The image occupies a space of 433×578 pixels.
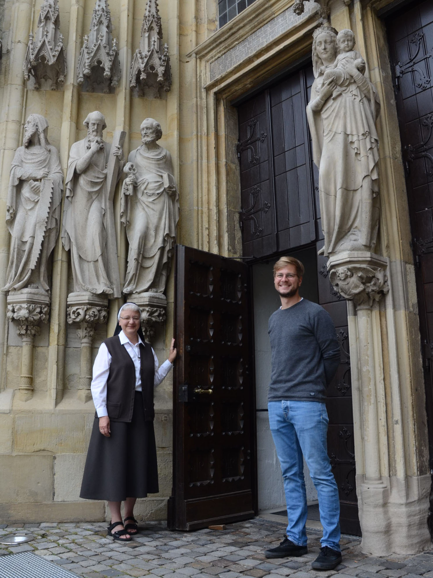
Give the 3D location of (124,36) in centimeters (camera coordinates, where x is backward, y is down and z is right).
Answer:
(-634, -283, -103)

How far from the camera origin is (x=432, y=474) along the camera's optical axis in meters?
4.08

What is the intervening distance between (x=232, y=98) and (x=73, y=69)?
177 cm

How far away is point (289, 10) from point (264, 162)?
1.47 metres

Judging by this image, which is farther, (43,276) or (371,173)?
(43,276)

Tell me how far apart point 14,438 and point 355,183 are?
3690 millimetres

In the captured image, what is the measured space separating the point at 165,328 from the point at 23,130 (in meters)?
2.54

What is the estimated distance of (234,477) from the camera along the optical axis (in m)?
5.20

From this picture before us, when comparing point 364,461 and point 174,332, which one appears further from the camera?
point 174,332

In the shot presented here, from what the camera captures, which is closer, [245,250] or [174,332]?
[174,332]

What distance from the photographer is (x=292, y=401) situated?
3541 mm

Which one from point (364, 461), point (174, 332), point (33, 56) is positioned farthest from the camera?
point (33, 56)

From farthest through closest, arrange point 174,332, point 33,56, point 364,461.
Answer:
point 33,56 → point 174,332 → point 364,461

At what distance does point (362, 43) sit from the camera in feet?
15.3

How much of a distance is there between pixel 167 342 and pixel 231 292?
2.74ft

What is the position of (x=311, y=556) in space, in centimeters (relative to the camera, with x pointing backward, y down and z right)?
(-363, 172, 61)

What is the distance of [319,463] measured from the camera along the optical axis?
341 cm

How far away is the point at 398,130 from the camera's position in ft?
15.2

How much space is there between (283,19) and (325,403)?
3760 millimetres

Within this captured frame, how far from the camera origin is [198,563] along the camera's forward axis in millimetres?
3557

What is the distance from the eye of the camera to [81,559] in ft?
11.9

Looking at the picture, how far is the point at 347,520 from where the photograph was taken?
440 centimetres

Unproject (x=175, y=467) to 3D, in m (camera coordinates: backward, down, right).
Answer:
(-4.76, 1.50, -0.34)
